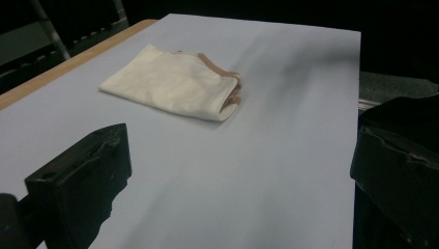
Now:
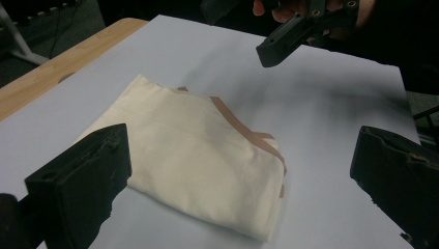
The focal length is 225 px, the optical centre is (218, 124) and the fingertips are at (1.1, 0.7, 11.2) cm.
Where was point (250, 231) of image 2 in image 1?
[207, 113]
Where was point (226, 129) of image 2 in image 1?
[205, 70]
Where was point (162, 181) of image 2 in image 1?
[157, 96]
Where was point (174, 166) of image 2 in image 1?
[167, 90]
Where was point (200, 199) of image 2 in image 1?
[180, 103]
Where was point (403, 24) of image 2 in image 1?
out of view
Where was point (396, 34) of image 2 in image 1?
out of view
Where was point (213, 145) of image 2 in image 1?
[195, 79]
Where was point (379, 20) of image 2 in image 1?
out of view
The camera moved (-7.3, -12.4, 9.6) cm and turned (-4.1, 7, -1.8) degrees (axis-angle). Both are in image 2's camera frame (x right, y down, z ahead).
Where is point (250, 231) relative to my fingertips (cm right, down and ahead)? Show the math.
Same point in image 1: (207, 113)
Lens distortion: small
Without the rotation = (207, 113) rotated by (4.1, -7, 1.8) degrees = (180, 96)
Shift in y = 96 - 231 = -135 px
Pixels from centre = 96 - 124 = -28 px
Depth = (focal length * move down - pixels from centre * move ahead) / shift = (225 * (-12.4) - (-28) * 9.6) / (-135) = (-2790 - (-268.8)) / (-135) = -2521.2 / (-135) = 18.7 cm
Right of the camera = (x - centre x) * depth / focal length = (250 - 218) * 18.7 / 225 = 2.7 cm
Down from the camera = (y - centre y) * depth / focal length = (231 - 124) * 18.7 / 225 = 8.9 cm
Offset = (right, down, depth) - fingertips = (2.7, 8.9, 18.7) - (1.1, 0.7, 11.2) = (1.6, 8.2, 7.5) cm
If I closed now, would that point be between the fingertips? no
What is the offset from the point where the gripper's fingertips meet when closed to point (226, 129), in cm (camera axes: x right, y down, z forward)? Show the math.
Same point in image 1: (205, 70)
Lens distortion: small
Without the rotation = (205, 70) rotated by (4.1, -7, 1.8) degrees = (179, 51)
Shift in y = 51 - 129 = -78 px
Pixels from centre = 51 - 124 = -73 px
Depth = (focal length * move down - pixels from centre * move ahead) / shift = (225 * (-12.4) - (-73) * 9.6) / (-78) = (-2790 - (-700.8)) / (-78) = -2089.2 / (-78) = 26.8 cm
Right of the camera = (x - centre x) * depth / focal length = (226 - 218) * 26.8 / 225 = 1.0 cm
Down from the camera = (y - centre y) * depth / focal length = (129 - 124) * 26.8 / 225 = 0.6 cm
Offset = (right, down, depth) - fingertips = (1.0, 0.6, 26.8) - (1.1, 0.7, 11.2) = (-0.1, -0.1, 15.6) cm
If I closed now, would that point be between the fingertips? no
